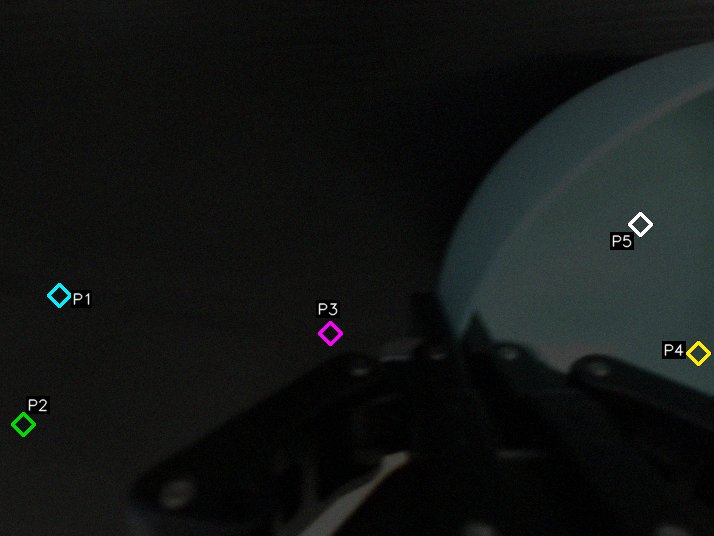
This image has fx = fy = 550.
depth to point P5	20.2 cm.
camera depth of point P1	21.6 cm.
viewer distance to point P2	25.4 cm.
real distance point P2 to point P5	28.2 cm.
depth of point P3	23.8 cm.
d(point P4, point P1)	26.1 cm.
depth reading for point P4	22.8 cm.
